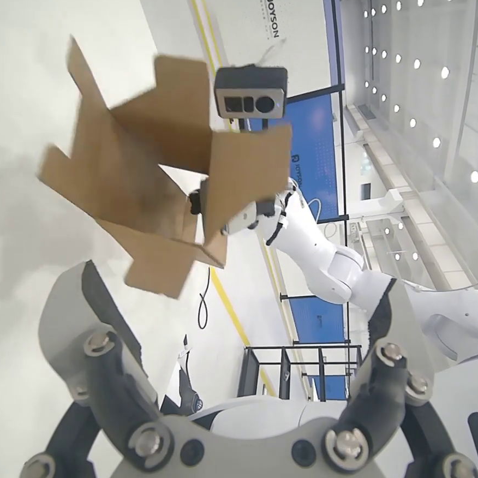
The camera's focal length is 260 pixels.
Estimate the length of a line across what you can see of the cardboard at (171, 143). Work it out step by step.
True span ≈ 13.3 cm
Edges: (137, 287), (191, 60)
Span in pixels = sqrt((191 - 137)^2 + (287 - 60)^2) = 233 px
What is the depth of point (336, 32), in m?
2.229
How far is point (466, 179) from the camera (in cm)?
433.2
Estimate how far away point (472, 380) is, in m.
0.351
